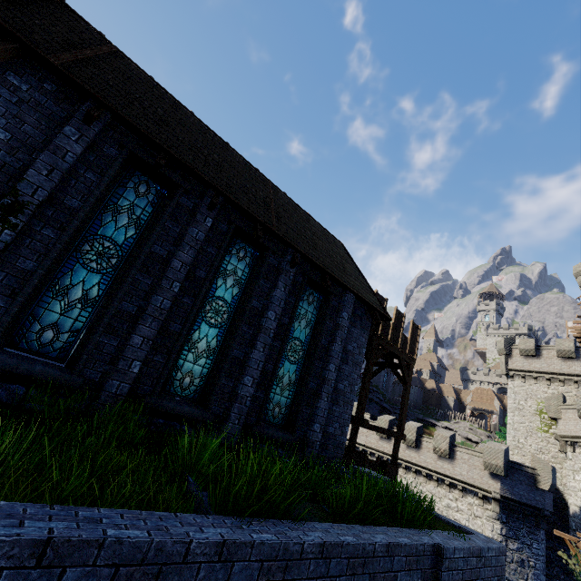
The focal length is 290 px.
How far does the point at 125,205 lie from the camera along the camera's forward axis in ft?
22.5

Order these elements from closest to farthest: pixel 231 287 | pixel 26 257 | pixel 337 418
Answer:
1. pixel 26 257
2. pixel 231 287
3. pixel 337 418

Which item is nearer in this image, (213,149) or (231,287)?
(231,287)

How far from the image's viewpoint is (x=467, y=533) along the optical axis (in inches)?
288

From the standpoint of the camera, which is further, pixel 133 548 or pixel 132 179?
pixel 132 179

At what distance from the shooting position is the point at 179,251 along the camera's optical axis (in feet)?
23.2

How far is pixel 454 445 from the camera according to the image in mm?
25453

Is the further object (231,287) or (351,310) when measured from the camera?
(351,310)

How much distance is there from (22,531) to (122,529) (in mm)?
704

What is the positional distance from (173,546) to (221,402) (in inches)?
199

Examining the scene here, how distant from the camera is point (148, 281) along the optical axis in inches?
266

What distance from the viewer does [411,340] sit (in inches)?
696

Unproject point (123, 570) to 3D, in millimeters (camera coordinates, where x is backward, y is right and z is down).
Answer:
(-2340, -1342, 2256)

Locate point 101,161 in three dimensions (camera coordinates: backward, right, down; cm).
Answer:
(-642, -418, -286)

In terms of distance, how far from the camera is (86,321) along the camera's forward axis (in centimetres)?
613

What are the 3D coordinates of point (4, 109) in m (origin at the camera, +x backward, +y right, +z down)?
(-5.66, -5.56, -3.53)

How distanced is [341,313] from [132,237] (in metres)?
7.05

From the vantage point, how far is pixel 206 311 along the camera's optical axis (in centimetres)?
781

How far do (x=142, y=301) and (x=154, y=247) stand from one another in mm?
1328

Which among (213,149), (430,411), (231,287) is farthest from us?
(430,411)

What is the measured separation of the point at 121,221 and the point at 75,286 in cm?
174

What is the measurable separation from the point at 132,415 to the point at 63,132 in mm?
5949

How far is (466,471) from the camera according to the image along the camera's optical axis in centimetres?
2398
